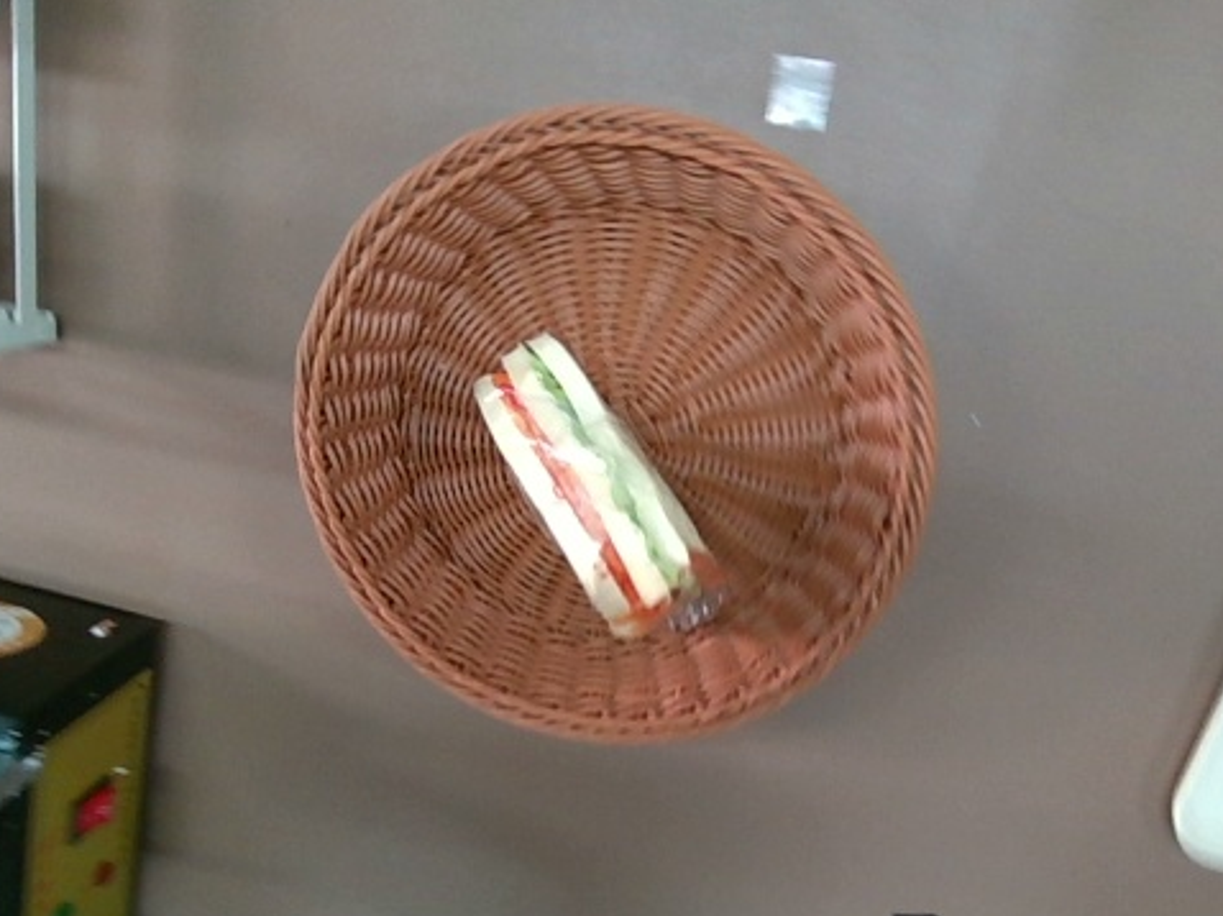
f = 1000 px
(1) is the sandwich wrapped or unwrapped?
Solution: it's wrapped in clear plastic.
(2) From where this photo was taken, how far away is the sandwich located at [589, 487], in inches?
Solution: 16.5 inches
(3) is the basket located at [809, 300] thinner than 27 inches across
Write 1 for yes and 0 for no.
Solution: 1
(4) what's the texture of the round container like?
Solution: it has a woven wicker texture with strands fanning out from the center.
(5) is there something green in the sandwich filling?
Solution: yes, there is
